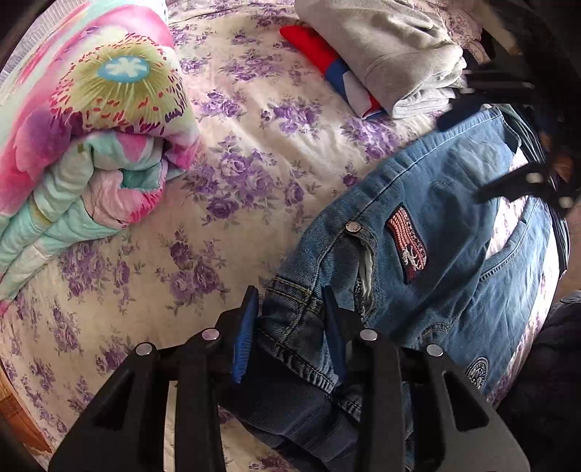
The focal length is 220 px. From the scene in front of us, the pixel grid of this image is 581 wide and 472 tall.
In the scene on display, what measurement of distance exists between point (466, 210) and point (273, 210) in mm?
198

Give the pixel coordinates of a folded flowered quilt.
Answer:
(82, 138)

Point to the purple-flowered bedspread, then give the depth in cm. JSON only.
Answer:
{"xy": [254, 170], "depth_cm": 17.2}

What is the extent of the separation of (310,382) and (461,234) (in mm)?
189

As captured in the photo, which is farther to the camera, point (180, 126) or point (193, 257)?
point (193, 257)

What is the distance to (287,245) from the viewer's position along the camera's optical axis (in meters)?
0.16

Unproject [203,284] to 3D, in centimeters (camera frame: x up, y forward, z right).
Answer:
(-3.2, 14.5, -6.0)

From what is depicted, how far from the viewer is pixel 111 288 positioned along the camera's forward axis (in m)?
0.13

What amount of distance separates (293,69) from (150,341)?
31.3 cm

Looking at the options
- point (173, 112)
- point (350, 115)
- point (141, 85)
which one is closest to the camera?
point (141, 85)

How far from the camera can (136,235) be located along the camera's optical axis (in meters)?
0.14

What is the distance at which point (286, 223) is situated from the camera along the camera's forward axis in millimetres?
165

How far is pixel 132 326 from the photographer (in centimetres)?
13.0

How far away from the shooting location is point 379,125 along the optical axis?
21.2 cm

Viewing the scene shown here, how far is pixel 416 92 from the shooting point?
195mm

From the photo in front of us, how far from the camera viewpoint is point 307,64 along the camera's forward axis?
0.22m

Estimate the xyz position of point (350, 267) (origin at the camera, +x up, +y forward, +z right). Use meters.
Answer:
(-0.018, 0.135, 0.039)

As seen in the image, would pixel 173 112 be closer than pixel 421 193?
Yes

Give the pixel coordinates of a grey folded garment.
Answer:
(399, 46)
